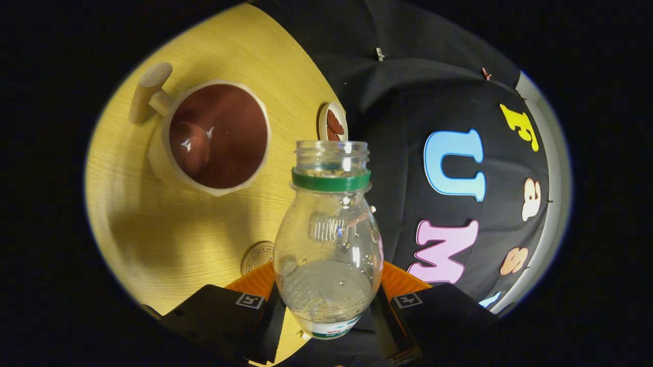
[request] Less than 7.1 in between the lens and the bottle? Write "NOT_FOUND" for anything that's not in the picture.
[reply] Yes.
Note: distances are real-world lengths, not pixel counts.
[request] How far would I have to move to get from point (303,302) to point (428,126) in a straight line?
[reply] 28.9 in.
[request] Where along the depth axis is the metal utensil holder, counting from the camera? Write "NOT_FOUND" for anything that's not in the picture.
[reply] NOT_FOUND
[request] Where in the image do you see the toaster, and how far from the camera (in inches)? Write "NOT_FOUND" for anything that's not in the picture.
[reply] NOT_FOUND
